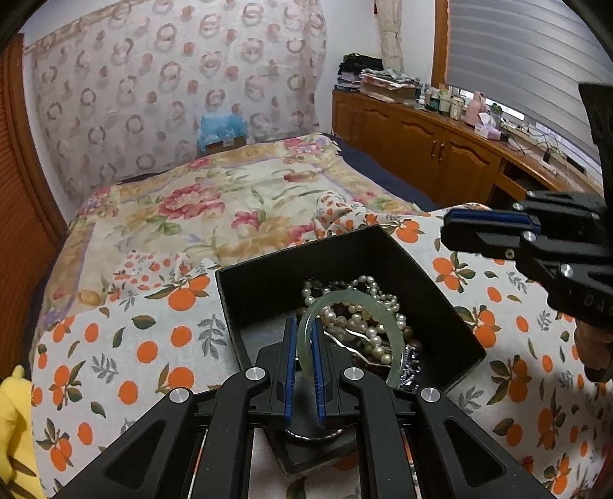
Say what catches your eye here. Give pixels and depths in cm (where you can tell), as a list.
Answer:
- wavy silver bracelet [352, 338]
- floral quilt [208, 207]: 82.7 cm
- open black box [264, 288]: 17.3 cm

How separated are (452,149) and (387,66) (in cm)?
102.7

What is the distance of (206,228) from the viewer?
2.399ft

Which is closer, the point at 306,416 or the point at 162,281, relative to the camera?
the point at 306,416

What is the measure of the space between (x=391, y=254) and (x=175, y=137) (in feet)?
6.299

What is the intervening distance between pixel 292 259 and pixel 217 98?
1891 millimetres

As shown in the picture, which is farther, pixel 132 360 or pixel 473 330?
pixel 473 330

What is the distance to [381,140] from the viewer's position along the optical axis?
159.7 cm

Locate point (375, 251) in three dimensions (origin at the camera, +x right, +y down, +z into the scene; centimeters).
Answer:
(5.5, 0.2, 19.3)

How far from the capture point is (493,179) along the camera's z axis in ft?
3.064

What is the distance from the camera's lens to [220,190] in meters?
0.920

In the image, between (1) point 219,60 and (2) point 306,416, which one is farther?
(1) point 219,60

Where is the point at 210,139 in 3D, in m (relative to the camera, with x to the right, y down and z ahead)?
(-0.705, -0.824, 1.597)

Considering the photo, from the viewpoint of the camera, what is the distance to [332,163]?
1105 mm

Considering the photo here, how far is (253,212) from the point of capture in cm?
78.9

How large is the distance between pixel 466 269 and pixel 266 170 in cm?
95.2

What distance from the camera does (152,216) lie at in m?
0.808

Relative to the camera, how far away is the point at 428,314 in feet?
0.498
